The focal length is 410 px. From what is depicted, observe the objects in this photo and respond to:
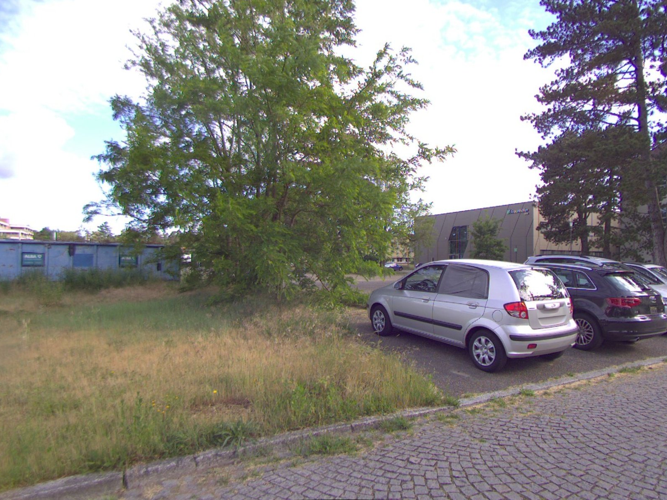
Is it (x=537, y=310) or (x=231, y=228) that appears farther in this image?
(x=231, y=228)

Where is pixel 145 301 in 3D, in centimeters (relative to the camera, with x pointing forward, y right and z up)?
(1001, -451, -120)

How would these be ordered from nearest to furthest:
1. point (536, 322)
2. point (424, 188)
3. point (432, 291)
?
point (536, 322)
point (432, 291)
point (424, 188)

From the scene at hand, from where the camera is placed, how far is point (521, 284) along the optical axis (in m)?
6.72

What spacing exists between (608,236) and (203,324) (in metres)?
45.9

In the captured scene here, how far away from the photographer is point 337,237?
27.6 feet

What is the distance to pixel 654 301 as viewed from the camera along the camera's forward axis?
23.1 feet

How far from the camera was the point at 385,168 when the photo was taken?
32.6 ft

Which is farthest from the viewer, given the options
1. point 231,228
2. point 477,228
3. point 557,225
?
point 477,228

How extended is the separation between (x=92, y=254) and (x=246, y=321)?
34.4ft

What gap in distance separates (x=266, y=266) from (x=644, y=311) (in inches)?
262

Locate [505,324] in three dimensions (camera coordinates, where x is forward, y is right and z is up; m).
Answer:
(5.40, 2.30, -0.96)

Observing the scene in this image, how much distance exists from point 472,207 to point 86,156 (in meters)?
65.3

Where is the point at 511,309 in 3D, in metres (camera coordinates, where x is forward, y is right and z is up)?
(5.52, 2.42, -0.78)

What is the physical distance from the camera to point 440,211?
251ft

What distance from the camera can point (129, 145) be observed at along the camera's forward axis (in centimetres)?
851

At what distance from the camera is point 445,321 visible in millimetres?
6277

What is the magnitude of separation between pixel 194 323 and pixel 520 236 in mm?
61557

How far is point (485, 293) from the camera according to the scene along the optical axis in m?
5.72

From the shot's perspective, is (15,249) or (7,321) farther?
(15,249)

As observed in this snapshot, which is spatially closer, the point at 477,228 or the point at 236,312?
the point at 236,312

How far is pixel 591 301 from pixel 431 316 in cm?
283

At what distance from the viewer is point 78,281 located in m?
13.6
